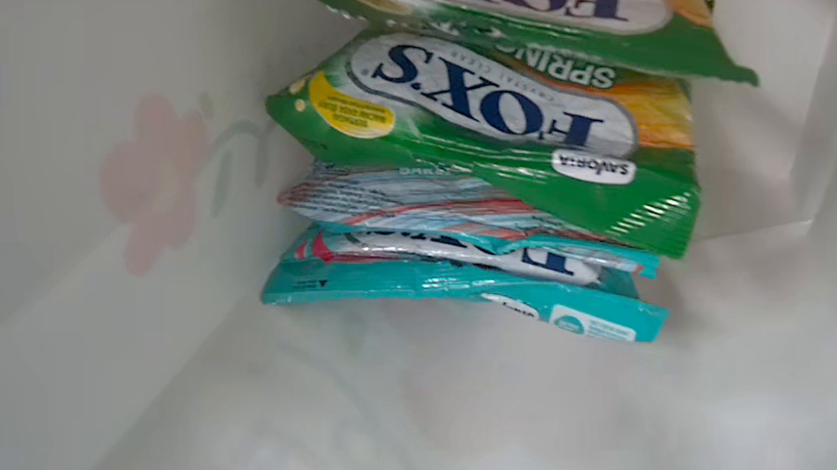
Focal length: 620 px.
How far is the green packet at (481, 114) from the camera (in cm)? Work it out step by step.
True size ≈ 12.1 cm
Endpoints: (316, 70), (694, 173)
Size in pixels = sqrt((694 - 316)^2 + (173 - 70)^2) = 392 px
Depth = focal length * true size / size in pixels = 620 * 12.1 / 392 = 19.1 cm
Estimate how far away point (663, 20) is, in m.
0.195
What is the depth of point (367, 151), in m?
0.203
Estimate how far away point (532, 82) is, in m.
0.192
